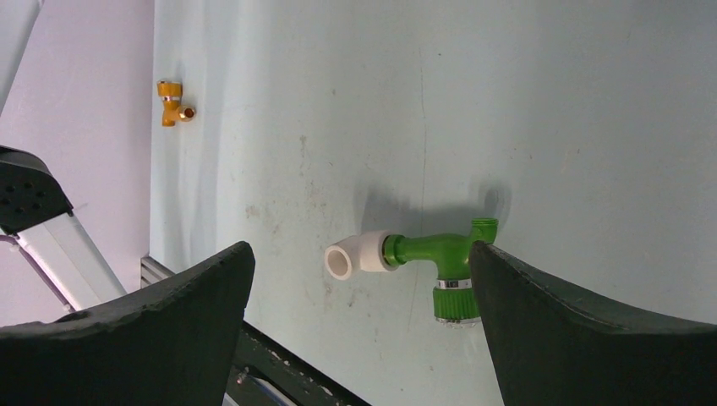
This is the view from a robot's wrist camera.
[request] If the gripper swept sideways toward the green tap, which of its sides, left or right, would the gripper reach first, as seen from the camera?
[reply] left
[request] To close the horizontal gap between the green tap and the gripper by moving only the gripper, should it be shifted left or right?
[reply] right
